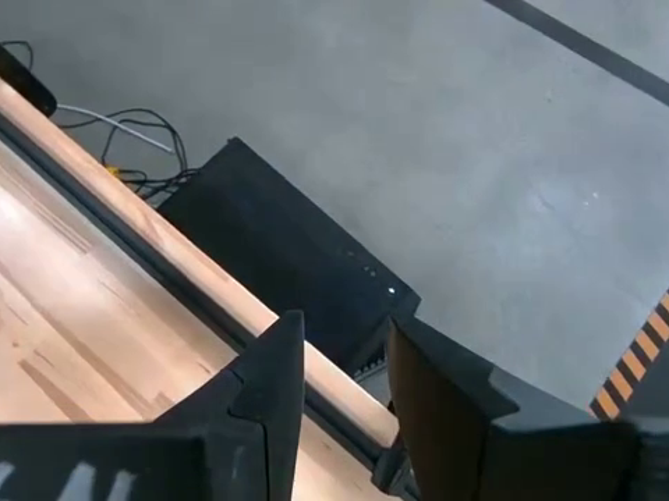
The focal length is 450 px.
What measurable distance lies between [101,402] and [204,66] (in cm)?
139.0

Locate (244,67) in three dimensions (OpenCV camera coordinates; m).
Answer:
(-0.307, -0.623, 1.514)

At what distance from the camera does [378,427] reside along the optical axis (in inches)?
14.87

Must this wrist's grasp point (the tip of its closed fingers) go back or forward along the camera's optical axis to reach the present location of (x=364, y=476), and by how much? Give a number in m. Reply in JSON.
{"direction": "forward", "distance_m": 0.258}

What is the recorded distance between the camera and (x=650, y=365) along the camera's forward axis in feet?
3.932

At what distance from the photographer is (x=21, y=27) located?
156.4 cm

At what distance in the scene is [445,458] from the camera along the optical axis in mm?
72

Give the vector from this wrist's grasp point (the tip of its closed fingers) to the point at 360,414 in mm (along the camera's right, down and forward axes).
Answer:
(18, 119, 272)

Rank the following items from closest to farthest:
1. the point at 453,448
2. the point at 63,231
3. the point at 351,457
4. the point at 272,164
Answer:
the point at 453,448 < the point at 351,457 < the point at 63,231 < the point at 272,164

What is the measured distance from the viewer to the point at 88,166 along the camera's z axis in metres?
0.442

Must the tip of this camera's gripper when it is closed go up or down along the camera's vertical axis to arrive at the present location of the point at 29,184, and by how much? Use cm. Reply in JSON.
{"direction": "up", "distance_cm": 8.7}

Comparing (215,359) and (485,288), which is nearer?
(215,359)

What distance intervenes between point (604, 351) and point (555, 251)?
0.295 metres

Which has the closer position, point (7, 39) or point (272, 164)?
point (272, 164)

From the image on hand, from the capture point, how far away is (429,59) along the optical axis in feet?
4.984

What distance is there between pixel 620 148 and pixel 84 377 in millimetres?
1563

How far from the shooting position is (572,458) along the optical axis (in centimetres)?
4.3

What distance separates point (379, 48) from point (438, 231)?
0.674 meters

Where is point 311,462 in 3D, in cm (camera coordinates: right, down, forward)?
(-1.9, 17.6, 37.1)

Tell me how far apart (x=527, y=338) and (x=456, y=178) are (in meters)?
0.504

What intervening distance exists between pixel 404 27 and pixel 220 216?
1.116m

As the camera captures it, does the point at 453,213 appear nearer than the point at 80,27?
Yes

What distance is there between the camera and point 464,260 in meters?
1.321

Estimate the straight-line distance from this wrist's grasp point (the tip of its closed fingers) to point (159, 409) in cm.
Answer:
33.6

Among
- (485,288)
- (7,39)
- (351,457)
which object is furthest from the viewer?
(7,39)

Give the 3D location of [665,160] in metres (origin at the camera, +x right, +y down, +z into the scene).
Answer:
(0.990, -0.270, 1.407)

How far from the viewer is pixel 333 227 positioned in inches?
31.72
